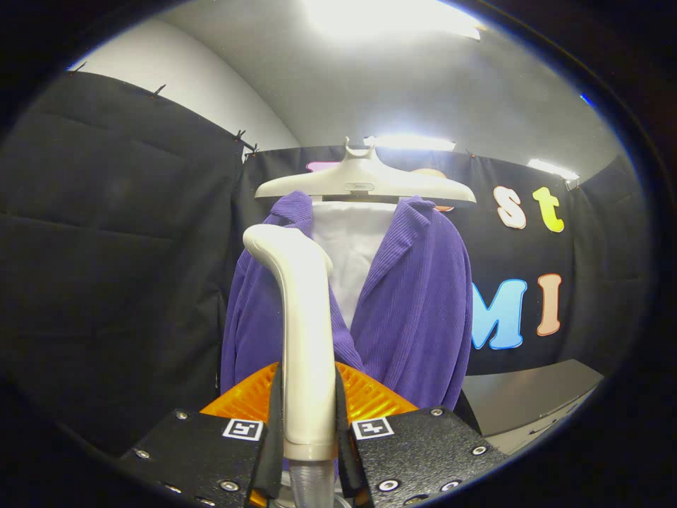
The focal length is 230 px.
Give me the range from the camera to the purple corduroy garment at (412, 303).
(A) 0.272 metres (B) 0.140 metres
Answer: A
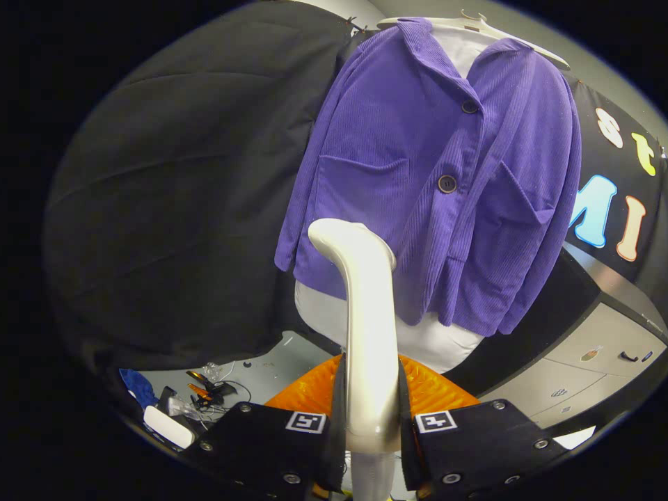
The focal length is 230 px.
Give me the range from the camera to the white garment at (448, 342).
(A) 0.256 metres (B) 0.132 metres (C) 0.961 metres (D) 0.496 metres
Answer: A
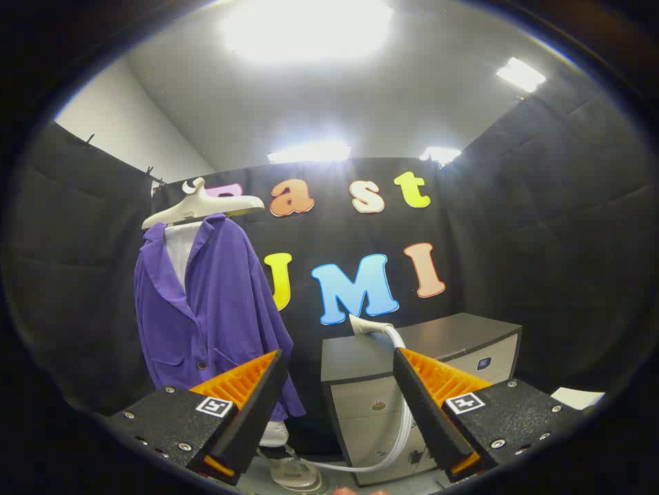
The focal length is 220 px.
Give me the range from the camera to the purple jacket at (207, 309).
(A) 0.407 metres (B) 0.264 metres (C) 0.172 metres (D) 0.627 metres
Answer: A
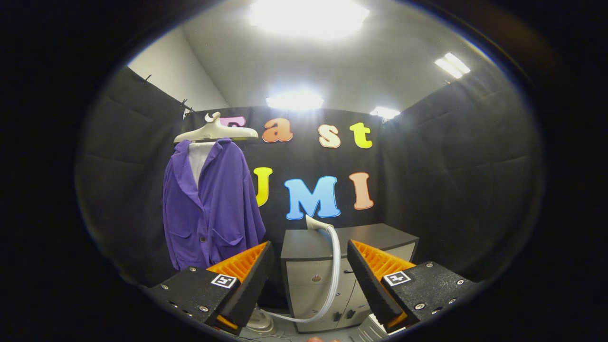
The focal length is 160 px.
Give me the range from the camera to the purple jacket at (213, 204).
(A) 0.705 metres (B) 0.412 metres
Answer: B
